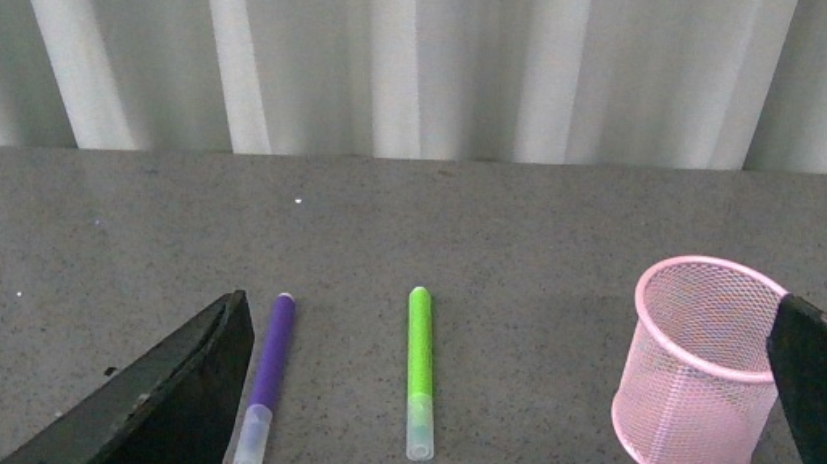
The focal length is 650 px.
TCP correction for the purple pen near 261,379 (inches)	4.9 to the left, 9.3 down
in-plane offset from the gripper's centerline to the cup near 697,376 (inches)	4.5 to the right, 6.6 down
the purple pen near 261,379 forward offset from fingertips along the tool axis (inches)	8.3
